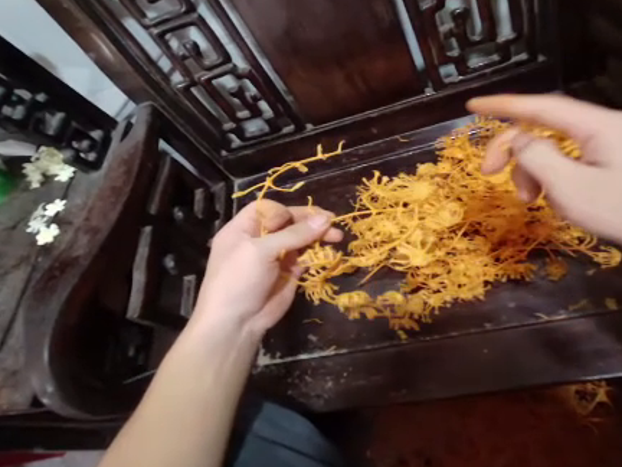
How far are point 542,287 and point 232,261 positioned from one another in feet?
1.207

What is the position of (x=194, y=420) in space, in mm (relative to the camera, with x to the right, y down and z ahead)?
(-77, 163, 311)

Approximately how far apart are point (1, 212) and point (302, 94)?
0.497m

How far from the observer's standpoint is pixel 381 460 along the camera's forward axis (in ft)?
2.393

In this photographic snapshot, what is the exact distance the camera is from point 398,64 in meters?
0.581

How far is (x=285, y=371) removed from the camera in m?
0.543

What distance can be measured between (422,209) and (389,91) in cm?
38.1

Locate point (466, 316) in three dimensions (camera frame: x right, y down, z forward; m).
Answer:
(0.174, 0.122, 0.506)

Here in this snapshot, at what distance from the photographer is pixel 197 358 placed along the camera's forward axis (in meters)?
0.306

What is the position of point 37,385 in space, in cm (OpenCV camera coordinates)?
(-22.2, 16.3, 38.3)

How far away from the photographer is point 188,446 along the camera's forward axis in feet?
1.021

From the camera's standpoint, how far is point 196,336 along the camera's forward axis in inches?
12.05

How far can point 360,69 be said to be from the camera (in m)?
0.592

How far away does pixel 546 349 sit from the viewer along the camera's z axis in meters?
0.453

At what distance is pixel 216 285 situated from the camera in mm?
305

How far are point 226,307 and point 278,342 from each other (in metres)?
0.297
